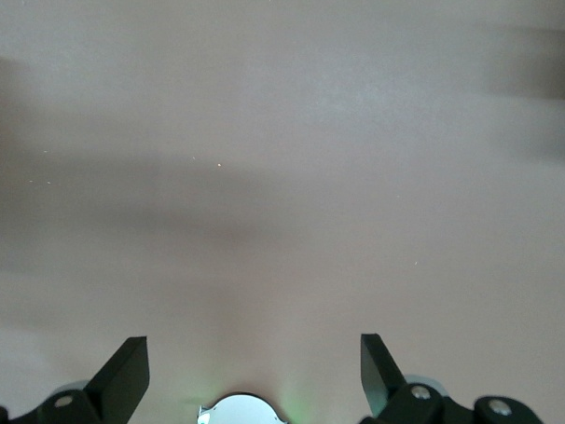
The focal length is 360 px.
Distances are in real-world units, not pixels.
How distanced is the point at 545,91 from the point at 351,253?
0.410m

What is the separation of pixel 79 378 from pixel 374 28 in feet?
2.849

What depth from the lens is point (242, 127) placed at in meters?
0.608

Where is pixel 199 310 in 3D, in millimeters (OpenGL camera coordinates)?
(-159, -190, -691)

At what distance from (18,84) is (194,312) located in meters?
0.506

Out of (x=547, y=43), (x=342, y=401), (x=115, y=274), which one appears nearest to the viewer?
(x=547, y=43)

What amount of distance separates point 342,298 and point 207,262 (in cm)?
26.0

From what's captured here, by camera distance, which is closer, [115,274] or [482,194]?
[482,194]

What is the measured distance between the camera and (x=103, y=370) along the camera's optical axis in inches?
4.75

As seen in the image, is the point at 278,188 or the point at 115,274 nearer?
the point at 278,188

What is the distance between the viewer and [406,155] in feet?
1.997

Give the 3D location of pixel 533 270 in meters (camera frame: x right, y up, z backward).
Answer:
(0.452, -0.106, -0.648)

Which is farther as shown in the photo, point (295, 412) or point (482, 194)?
point (295, 412)

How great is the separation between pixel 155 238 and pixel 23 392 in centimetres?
46.7

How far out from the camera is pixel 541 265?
0.645 m

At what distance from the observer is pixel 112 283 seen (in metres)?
0.685

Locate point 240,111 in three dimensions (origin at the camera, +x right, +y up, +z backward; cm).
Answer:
(-7.1, 16.8, -60.2)

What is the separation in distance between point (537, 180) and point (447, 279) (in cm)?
22.6

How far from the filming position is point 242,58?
1.911 ft

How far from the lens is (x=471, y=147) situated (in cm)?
60.2

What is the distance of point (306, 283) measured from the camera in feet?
2.197

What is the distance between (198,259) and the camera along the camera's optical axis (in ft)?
2.187

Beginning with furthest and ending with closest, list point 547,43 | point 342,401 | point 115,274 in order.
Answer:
point 342,401 → point 115,274 → point 547,43
